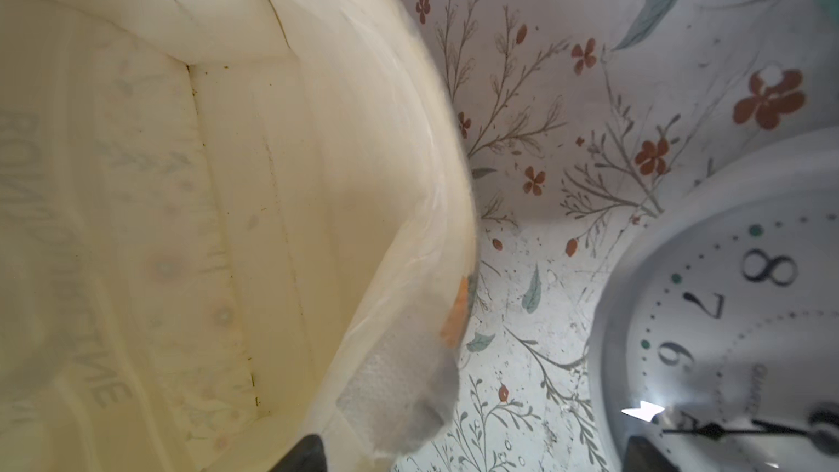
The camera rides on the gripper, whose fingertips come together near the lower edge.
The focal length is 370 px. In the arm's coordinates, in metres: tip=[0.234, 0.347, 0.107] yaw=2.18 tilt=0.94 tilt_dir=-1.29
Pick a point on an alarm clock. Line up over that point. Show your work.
Alarm clock: pixel (798, 340)
Where the gripper would land: (651, 358)
Gap right in the image ≈ 0.049 m
Gap up in the image ≈ 0.035 m
Image right, in the arm's axes = (cos(yaw), sin(yaw)) = (cos(2.18), sin(2.18)) = (-0.572, 0.820)
Image up, in the arm's axes = (-sin(yaw), cos(yaw)) = (-0.820, -0.572)
Move = gap right × image right + gap up × image up = 0.049 × (-0.572, 0.820) + 0.035 × (-0.820, -0.572) = (-0.057, 0.020) m
New position = tip + move = (0.234, 0.347) + (-0.057, 0.020) = (0.177, 0.367) m
Length of the move = √((-0.057)² + 0.020²) = 0.060 m
Lined up already (within 0.02 m)? 0.060 ≥ 0.02, so no
